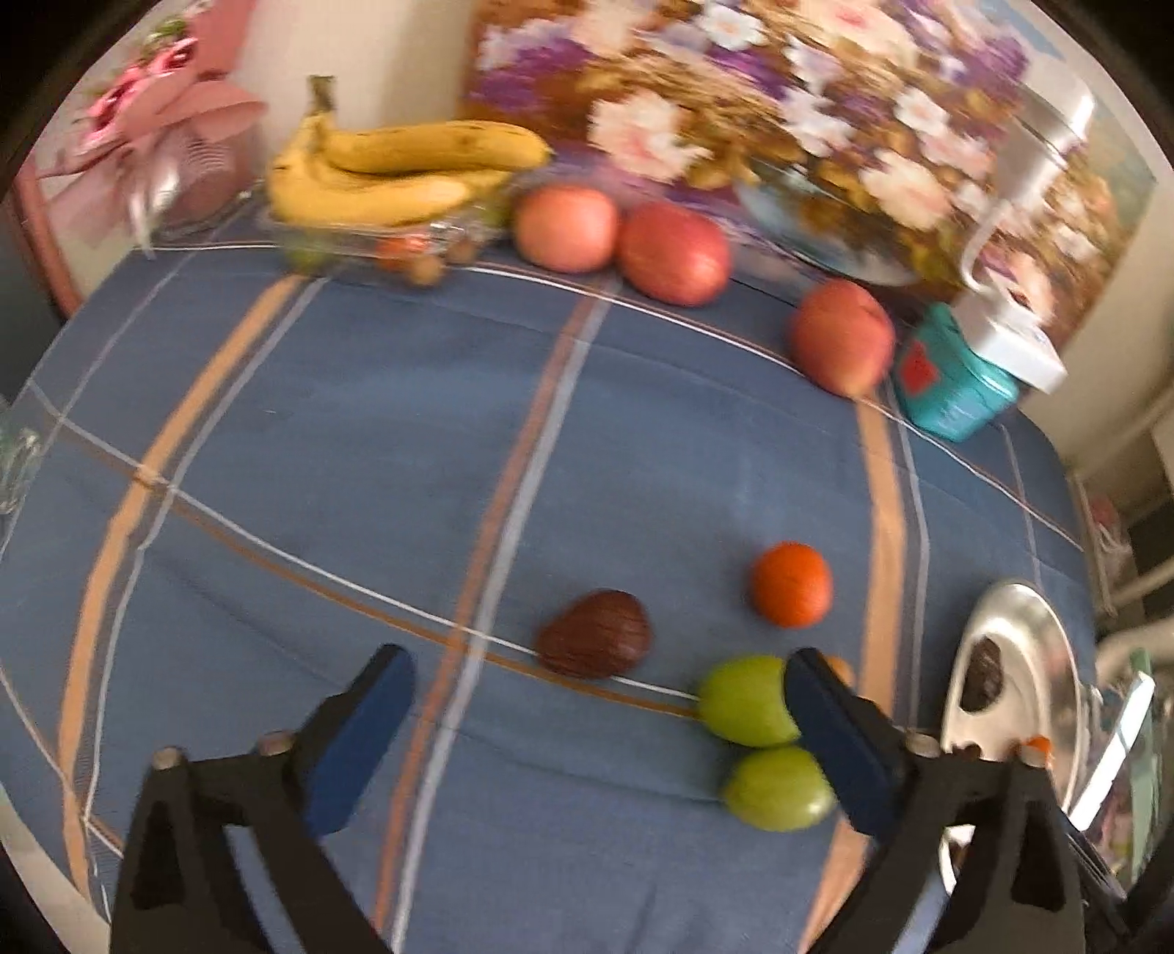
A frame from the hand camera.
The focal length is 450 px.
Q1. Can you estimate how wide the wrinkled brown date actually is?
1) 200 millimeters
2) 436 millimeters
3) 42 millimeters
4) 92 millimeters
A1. 3)

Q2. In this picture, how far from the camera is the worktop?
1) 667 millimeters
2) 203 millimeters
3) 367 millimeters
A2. 2)

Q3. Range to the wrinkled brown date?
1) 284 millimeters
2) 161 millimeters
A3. 2)

